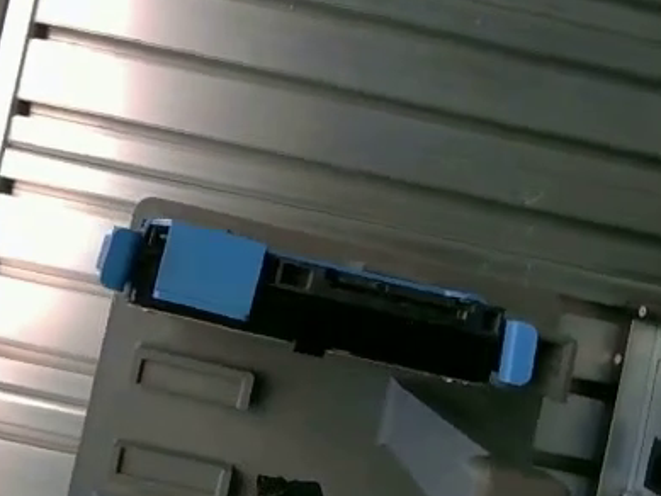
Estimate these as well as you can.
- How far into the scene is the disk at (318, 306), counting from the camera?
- approx. 7.1 inches
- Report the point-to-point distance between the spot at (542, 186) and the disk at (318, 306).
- approx. 8.2 inches
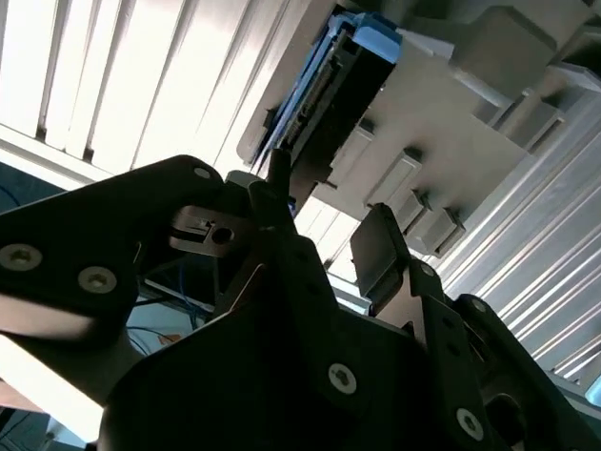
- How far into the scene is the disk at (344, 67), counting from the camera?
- approx. 5.3 inches
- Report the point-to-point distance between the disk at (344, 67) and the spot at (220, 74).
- approx. 7.0 inches
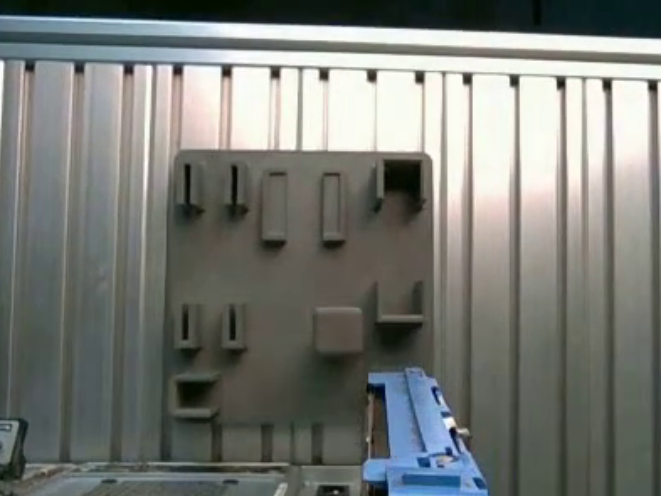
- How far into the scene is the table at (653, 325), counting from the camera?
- approx. 20.7 inches
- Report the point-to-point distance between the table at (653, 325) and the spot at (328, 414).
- approx. 10.9 inches
